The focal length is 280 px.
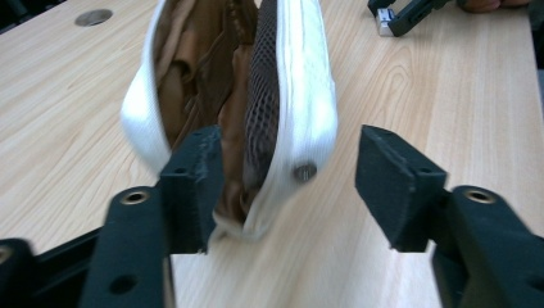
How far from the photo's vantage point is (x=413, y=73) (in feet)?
0.905

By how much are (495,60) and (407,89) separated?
112 millimetres

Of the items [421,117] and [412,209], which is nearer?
[412,209]

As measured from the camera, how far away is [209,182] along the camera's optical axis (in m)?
0.086

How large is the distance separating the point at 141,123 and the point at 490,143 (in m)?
0.249

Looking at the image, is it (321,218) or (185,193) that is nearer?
(185,193)

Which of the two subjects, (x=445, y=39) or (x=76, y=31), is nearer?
(x=445, y=39)

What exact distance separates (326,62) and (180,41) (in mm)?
78

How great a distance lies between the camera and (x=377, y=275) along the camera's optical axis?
0.160 meters

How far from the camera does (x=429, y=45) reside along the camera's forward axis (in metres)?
0.307

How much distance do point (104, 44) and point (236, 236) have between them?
30.3 centimetres

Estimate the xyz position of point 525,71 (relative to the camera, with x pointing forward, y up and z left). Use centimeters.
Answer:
(27.2, 8.1, -25.1)

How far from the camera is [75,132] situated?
24.3 cm

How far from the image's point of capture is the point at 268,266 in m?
0.166

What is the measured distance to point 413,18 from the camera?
29.0 centimetres

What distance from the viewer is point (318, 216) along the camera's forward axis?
18.5 centimetres

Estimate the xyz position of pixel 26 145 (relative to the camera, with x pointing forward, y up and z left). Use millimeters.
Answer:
(236, 7, 210)

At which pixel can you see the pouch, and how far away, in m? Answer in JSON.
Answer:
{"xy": [302, 96], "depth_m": 0.101}
